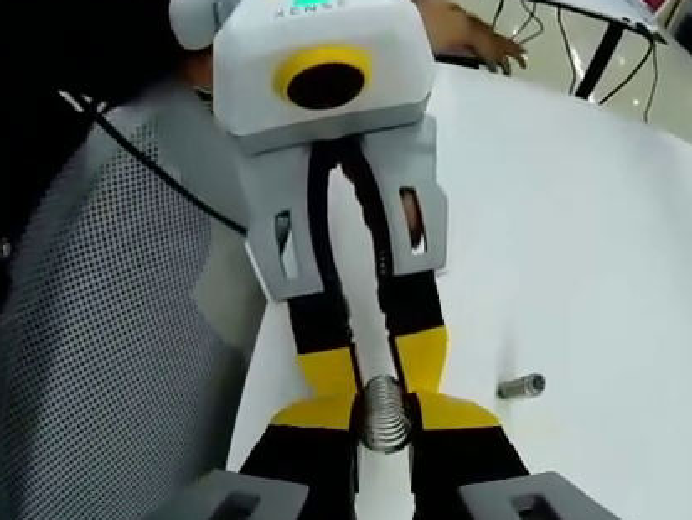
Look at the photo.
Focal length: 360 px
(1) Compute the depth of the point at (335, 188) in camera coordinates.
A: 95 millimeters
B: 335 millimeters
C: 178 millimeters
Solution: B
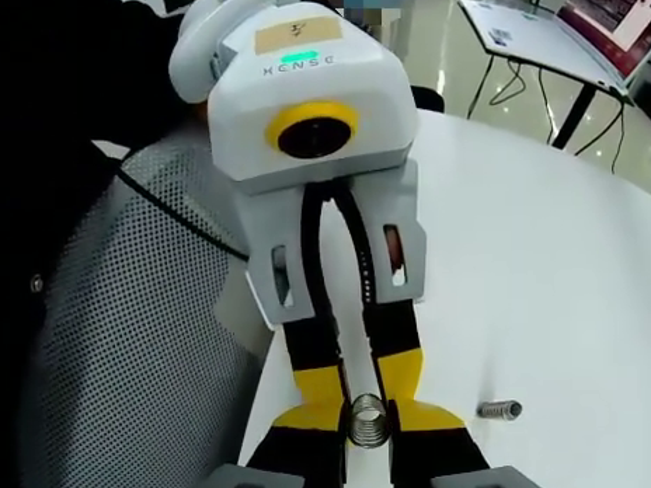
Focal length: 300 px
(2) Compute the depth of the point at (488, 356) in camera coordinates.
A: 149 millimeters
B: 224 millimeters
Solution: B
